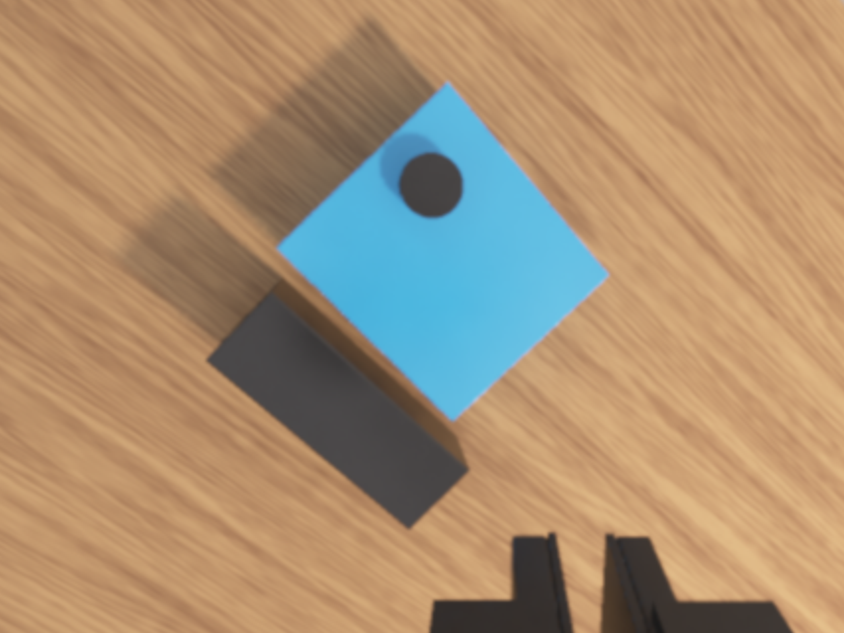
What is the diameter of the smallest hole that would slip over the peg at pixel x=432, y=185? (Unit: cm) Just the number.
2

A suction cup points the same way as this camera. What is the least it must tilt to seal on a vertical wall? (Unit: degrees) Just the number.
79

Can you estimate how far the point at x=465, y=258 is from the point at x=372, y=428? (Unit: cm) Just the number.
6

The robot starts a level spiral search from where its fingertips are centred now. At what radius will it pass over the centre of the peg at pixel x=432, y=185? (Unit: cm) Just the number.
7

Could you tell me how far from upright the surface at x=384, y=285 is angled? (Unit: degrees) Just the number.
90

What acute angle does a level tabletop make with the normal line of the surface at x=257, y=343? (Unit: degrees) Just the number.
90

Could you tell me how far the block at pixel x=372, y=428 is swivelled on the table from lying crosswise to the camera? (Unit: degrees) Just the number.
45

